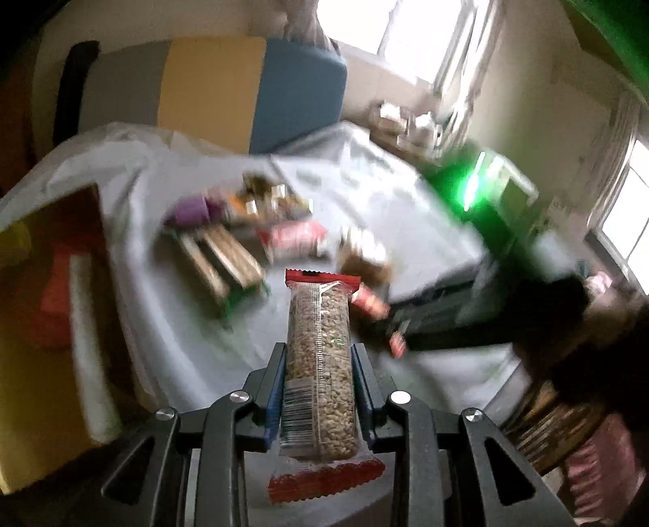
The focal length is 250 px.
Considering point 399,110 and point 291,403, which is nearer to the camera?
point 291,403

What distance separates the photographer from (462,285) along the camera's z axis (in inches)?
6.93

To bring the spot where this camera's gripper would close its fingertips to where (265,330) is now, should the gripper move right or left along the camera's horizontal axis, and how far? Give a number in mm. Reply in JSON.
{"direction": "left", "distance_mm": 40}

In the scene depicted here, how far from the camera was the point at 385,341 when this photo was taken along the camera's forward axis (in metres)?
0.210

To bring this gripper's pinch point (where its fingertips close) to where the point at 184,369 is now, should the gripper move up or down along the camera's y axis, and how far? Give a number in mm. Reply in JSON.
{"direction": "down", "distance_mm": 24}

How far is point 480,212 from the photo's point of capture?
0.330 ft

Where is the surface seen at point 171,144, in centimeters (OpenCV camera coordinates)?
(-50.7, -48.2, 66.0)

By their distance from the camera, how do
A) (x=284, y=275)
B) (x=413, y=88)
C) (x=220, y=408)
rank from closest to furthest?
(x=220, y=408) < (x=284, y=275) < (x=413, y=88)

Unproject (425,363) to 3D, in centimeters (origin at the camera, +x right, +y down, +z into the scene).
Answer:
(9.7, 7.2, 20.2)

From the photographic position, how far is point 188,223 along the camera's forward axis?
21.1 cm

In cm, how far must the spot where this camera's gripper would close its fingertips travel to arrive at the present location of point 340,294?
3.1

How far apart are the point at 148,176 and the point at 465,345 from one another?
43.7 cm

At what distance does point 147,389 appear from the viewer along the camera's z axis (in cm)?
12.3

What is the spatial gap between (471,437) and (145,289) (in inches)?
9.02

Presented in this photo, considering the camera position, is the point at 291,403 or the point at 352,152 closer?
the point at 291,403

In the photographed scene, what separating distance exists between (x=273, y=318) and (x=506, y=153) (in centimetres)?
255.8

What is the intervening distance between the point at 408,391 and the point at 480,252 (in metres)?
0.379

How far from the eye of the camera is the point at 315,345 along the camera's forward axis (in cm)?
10.8

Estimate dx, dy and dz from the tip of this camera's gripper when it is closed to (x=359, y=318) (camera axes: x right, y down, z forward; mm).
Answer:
(37, -4, 86)

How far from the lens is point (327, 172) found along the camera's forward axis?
463 mm

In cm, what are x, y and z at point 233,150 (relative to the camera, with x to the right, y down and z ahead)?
(-32.2, -50.5, 81.7)

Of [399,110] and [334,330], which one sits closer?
[334,330]

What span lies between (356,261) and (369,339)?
3.36 inches

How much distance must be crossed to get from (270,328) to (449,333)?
12.9 centimetres

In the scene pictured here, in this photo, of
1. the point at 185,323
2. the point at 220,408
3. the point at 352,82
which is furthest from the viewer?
the point at 352,82

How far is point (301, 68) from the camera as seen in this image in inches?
27.78

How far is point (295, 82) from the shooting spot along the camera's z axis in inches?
28.95
